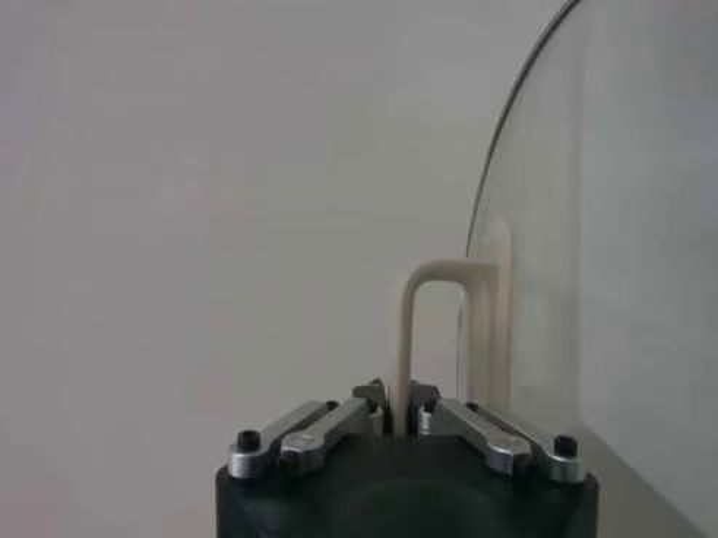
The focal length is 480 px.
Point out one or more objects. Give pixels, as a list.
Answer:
- thin handle [410, 329]

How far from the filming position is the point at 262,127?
55.8cm

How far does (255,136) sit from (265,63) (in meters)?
0.083

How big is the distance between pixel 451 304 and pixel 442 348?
5.2cm

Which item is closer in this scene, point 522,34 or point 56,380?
point 522,34

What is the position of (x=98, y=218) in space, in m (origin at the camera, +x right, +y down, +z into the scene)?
(-0.309, -0.060, 0.580)

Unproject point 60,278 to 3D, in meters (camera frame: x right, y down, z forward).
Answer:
(-0.358, 0.011, 0.586)

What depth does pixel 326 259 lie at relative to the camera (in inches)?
22.02

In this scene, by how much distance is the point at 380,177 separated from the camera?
548 mm

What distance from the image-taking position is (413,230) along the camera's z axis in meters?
0.548

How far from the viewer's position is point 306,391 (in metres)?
0.568

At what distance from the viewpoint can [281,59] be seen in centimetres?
55.1

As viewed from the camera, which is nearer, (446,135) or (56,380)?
(446,135)

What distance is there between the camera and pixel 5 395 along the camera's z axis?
59.7cm

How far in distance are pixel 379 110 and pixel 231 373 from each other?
0.352m

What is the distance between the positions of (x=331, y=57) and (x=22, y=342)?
1.646 feet

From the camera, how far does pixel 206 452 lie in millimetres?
582
